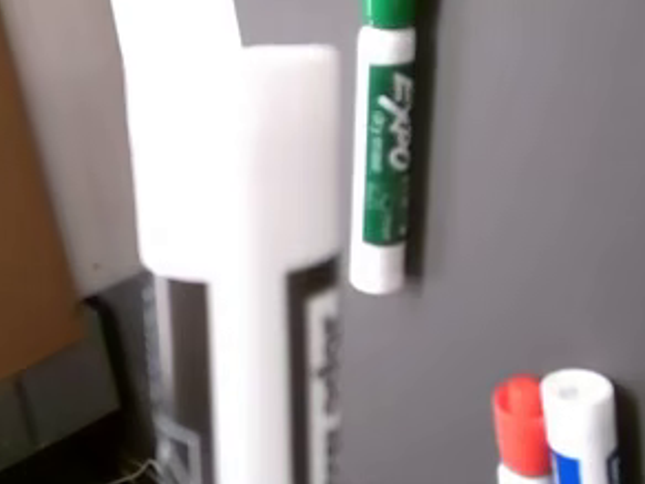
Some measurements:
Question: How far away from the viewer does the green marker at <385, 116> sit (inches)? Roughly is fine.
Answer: Approximately 9 inches

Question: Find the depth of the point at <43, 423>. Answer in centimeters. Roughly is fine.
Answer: Approximately 298 centimeters

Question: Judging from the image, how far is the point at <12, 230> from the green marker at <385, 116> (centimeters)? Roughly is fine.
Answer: Approximately 49 centimeters

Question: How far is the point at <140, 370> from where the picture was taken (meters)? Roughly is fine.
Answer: Approximately 2.79 meters

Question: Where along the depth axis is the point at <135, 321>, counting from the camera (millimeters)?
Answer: Approximately 2717 millimeters

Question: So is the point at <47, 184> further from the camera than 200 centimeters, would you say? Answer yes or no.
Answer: No

